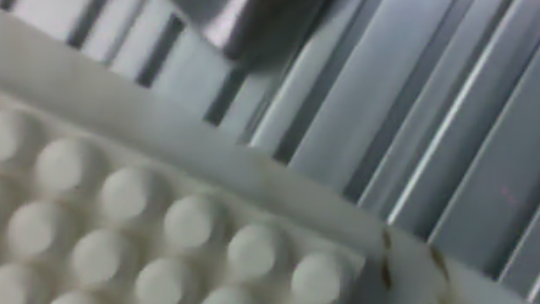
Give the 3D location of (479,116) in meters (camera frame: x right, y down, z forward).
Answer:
(0.104, -0.017, 0.389)

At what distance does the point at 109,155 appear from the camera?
0.374 m

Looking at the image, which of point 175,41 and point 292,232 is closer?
point 292,232

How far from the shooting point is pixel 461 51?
387 millimetres

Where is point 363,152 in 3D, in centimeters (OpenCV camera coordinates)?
(4.7, 0.0, 39.6)

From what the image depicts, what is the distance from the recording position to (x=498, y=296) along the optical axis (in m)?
0.390

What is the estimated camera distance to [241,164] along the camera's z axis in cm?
39.8

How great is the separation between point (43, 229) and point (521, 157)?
23.0cm

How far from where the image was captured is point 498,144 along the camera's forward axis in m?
0.389

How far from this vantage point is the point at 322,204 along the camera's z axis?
396 millimetres

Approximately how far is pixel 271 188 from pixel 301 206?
0.057 feet

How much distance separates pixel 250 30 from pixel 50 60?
103mm

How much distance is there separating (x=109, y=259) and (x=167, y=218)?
0.032 metres

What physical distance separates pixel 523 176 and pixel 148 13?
0.669 feet

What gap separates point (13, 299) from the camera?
14.51 inches

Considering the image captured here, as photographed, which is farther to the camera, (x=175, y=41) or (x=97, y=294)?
(x=175, y=41)

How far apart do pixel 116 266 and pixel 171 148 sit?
0.068 metres

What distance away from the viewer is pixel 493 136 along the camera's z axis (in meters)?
0.389

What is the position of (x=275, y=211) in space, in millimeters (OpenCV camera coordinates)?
(3, 30, 397)

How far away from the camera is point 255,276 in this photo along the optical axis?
356mm

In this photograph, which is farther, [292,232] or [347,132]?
[347,132]
